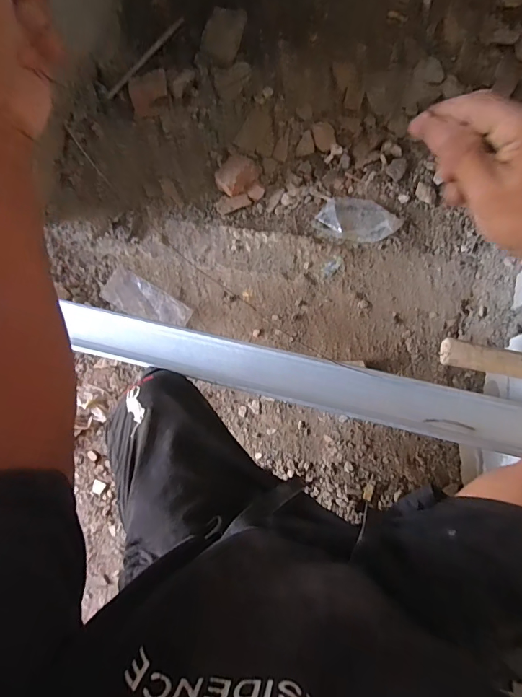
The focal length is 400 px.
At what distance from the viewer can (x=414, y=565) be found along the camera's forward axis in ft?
1.432

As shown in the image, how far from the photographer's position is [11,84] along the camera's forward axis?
215mm

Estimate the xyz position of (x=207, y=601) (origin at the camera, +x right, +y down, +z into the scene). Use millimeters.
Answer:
(-39, 187, 298)

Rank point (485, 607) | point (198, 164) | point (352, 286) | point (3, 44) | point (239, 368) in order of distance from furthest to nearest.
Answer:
point (198, 164) → point (352, 286) → point (239, 368) → point (485, 607) → point (3, 44)

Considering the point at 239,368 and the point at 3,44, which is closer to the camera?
the point at 3,44

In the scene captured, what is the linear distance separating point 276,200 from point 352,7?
0.565 metres

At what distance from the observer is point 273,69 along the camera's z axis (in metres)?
0.971

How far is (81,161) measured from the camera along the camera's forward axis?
2.967ft

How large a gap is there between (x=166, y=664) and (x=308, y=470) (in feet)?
1.845

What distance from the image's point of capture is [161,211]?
0.895 m

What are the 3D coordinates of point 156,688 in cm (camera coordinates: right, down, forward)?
(-5.7, 18.8, 22.3)

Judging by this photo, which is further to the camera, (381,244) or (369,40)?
(369,40)

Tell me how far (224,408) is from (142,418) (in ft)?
1.014

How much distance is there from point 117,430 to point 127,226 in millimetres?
507

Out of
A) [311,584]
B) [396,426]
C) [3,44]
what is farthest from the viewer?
[396,426]

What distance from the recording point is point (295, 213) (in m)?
0.895

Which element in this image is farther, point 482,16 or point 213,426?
point 482,16

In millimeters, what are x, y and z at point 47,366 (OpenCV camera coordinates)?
(-143, 12, 276)

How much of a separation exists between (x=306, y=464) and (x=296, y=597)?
45.1 centimetres

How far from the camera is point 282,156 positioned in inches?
36.36

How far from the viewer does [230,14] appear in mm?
925

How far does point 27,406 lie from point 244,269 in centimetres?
62.9

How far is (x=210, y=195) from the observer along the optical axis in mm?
910
